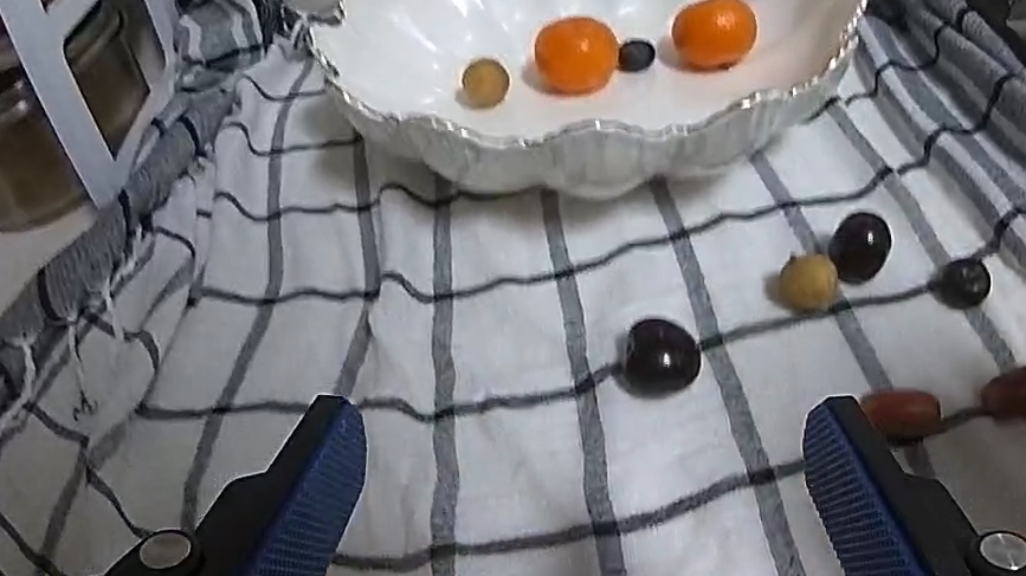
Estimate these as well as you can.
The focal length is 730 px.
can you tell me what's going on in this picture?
a gripper is open over a striped, checked cloth with small fruits scattered on it, and a scalloped white bowl holding more fruit sits at the back.

How wide is the dark plum at pixel 660,355 from the gripper's point of view (cm)?
3

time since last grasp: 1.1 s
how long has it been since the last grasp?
it's been 1.1 s since the last grasp.

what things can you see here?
bowl, small fruits, cloth, gripper jaws, white rack

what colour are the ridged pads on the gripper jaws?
dark blue

